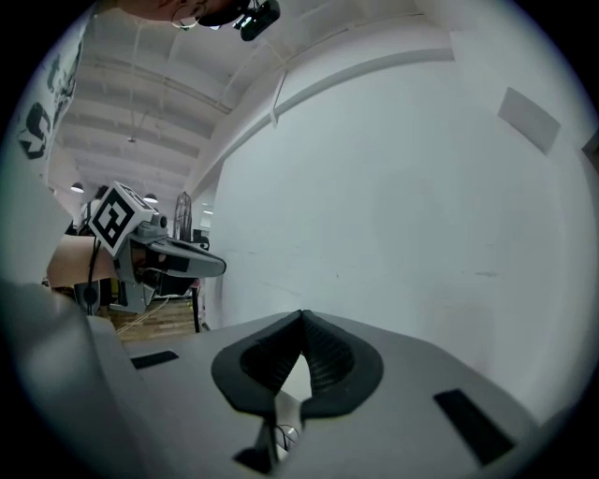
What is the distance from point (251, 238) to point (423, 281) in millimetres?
926

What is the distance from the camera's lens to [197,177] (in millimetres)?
2604

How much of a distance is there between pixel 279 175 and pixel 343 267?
654 mm

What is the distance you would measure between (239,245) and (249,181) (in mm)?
528

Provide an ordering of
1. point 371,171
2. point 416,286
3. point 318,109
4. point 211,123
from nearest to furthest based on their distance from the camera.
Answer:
point 416,286
point 371,171
point 318,109
point 211,123

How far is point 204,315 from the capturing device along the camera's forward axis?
1.529 meters

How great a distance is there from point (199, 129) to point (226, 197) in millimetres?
3006

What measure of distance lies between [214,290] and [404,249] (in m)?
1.603

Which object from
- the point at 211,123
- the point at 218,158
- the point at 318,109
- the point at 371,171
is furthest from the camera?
the point at 211,123

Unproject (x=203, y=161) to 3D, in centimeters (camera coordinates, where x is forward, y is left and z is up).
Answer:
(252.4, 212.8, 171.4)

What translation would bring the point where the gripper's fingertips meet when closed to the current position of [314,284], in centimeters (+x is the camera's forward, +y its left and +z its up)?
(46.8, -6.5, -13.9)

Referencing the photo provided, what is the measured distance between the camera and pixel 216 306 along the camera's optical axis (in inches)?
48.86

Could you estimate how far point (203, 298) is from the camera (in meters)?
1.560

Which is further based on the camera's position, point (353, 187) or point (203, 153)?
point (203, 153)

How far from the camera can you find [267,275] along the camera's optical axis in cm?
77.3

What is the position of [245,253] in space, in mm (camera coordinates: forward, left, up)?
(950, 382, -98)

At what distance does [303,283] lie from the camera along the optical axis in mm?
610

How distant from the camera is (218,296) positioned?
1.221 meters

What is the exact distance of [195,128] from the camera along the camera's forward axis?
93.94 inches

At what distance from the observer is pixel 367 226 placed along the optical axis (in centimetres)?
46.9

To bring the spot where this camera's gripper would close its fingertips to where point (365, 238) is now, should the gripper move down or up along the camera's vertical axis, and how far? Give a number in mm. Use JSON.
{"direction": "up", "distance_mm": 56}

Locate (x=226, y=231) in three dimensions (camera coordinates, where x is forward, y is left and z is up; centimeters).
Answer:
(121.4, 67.4, 6.9)

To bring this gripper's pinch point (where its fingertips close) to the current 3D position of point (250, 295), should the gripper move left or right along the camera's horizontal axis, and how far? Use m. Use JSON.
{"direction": "left", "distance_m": 0.321}

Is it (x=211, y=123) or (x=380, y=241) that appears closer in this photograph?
(x=380, y=241)

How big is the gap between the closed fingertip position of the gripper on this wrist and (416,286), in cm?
43.8

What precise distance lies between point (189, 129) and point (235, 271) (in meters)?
3.753
